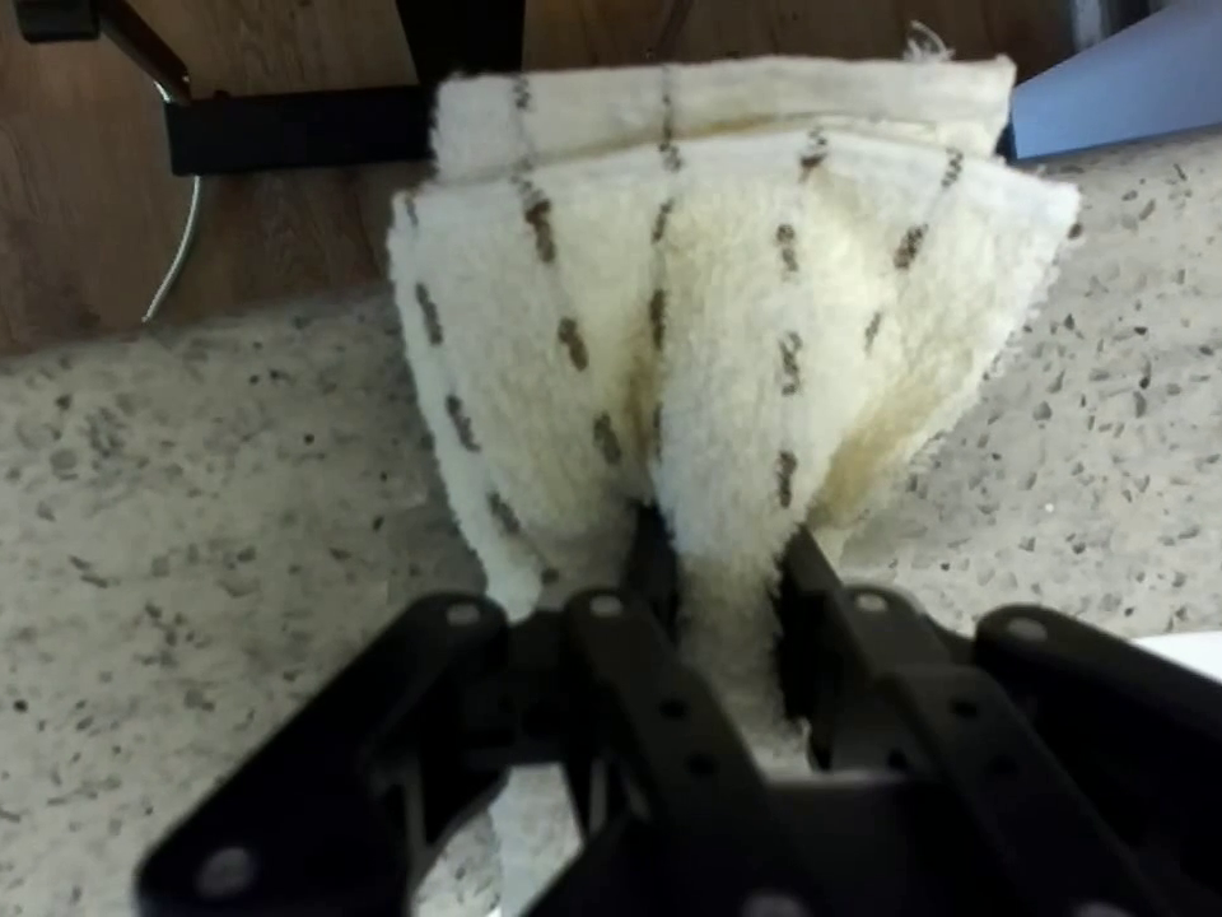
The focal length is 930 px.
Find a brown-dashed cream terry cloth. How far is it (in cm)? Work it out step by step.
Position in the image: (728, 250)
Edges: (437, 171), (935, 437)
Size in the image = √((935 - 437)² + (437 - 171)²) = 565 px
True size ≈ 9.1 cm
Depth = focal length × true size / size in the image = 930 × 9.1 / 565 = 15.0 cm
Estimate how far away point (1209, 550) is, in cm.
18.8
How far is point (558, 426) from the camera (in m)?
0.149
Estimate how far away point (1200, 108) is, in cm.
70.7
